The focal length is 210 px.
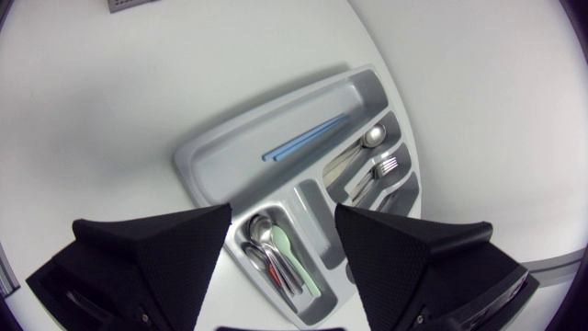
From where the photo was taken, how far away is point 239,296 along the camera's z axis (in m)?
0.202

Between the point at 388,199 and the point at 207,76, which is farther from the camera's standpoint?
the point at 388,199

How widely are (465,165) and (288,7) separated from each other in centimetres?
61.6

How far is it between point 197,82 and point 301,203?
195mm

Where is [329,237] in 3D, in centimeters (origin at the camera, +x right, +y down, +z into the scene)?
(5.9, 11.1, 26.2)

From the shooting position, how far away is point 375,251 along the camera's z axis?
0.223 ft

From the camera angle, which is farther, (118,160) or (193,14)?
(193,14)

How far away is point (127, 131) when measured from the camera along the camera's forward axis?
168 millimetres

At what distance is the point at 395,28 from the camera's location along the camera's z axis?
443mm

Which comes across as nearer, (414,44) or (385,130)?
(385,130)

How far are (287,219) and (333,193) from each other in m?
0.093

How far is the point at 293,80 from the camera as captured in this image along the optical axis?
0.300m

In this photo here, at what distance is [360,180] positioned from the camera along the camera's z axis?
0.308 meters

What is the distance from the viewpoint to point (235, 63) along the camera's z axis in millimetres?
250

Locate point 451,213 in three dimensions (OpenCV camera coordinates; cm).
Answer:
(56.3, 20.0, 52.2)

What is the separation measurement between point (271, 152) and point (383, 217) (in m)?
0.194

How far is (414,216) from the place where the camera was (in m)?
0.461

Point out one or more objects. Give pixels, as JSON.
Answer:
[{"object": "drawer organizer", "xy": [198, 161]}]
